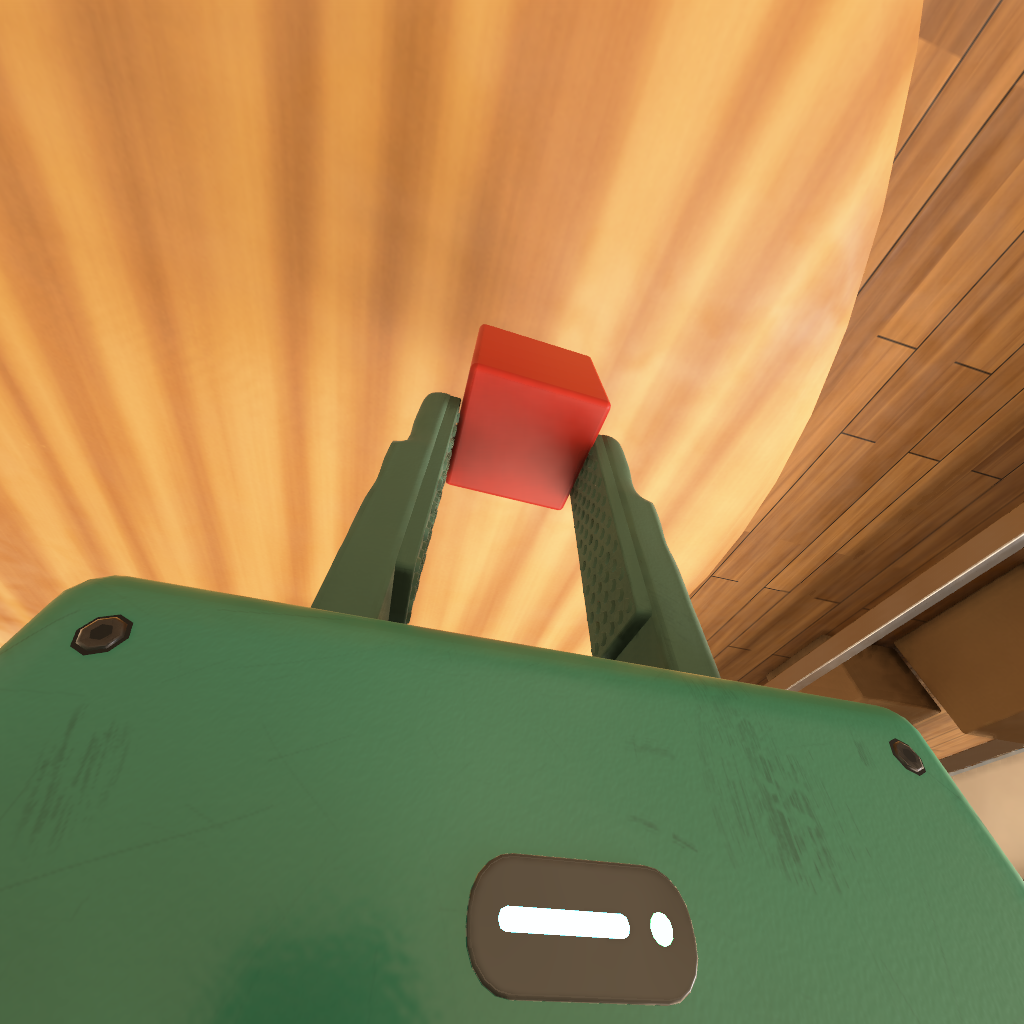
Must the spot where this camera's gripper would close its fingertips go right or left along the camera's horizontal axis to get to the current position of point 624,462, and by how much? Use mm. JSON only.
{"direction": "right", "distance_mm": 31}

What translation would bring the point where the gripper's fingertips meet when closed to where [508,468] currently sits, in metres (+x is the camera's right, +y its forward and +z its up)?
(-0.004, -0.014, -0.016)

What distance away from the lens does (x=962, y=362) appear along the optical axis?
0.787 metres

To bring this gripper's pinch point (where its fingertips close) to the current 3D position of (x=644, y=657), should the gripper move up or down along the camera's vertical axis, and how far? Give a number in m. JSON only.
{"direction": "down", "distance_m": 0.058}

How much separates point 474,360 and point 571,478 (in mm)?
47

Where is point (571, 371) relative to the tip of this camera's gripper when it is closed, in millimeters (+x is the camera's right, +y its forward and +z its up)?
(16, -16, 14)

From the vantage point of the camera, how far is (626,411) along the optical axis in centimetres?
21.8

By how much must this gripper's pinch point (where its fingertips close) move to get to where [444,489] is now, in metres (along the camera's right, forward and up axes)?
(-0.045, 0.113, -0.016)

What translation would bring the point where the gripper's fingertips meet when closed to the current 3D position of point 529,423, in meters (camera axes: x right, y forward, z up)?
(0.003, -0.024, -0.004)

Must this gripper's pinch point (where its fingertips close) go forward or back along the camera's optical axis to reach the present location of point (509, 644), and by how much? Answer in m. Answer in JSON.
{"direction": "back", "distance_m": 0.092}

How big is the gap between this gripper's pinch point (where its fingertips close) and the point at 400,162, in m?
0.113

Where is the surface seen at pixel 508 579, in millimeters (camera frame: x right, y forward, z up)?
(-3, 310, -52)

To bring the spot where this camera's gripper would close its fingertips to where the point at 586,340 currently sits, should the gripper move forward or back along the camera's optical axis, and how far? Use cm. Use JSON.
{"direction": "forward", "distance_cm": 5.2}

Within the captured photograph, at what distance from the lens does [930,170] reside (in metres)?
0.608

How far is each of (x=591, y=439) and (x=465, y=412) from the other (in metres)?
0.039

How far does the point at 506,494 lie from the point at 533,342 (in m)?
0.053

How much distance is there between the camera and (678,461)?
23.8 cm

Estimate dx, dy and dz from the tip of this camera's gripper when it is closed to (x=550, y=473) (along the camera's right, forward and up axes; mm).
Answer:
(10, -12, -17)

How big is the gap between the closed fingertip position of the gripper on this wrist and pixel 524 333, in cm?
7.5

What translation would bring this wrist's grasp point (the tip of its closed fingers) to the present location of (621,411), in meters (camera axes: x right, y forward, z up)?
(0.056, 0.075, 0.024)
